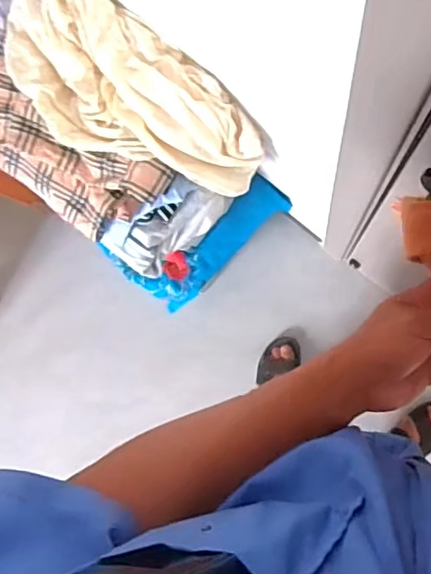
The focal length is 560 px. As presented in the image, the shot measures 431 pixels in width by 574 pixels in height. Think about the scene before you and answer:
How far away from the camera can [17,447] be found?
173.2 centimetres

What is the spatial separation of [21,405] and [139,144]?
1.128 metres

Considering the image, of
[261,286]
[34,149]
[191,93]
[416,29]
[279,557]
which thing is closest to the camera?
[279,557]

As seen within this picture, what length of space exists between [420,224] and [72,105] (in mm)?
608

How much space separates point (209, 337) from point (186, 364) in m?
0.109

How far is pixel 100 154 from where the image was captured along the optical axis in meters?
0.889

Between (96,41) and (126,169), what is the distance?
0.600 ft

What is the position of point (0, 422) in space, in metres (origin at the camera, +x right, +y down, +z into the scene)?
(-0.619, 0.393, 1.729)

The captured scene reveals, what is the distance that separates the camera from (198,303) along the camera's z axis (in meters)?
1.637

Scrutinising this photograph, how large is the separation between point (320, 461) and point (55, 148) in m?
0.687

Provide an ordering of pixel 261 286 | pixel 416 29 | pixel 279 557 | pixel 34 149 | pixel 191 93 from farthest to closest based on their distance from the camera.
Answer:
pixel 261 286 > pixel 34 149 > pixel 191 93 > pixel 416 29 > pixel 279 557

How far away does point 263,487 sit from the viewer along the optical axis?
1.274 feet

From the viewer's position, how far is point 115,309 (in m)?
1.680

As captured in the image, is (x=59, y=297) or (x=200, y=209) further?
(x=59, y=297)

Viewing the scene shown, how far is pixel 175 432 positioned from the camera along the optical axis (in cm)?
43.1

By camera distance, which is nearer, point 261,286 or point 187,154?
point 187,154

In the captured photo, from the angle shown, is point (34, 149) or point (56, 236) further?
point (56, 236)

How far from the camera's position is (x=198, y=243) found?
130.8 centimetres

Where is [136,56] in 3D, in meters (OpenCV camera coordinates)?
(-0.109, -0.327, 0.807)

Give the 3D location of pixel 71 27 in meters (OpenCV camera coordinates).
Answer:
(-0.201, -0.371, 0.826)

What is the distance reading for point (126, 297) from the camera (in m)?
1.670

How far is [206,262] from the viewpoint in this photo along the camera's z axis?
1.316 meters

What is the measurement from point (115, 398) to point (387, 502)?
1.464 m
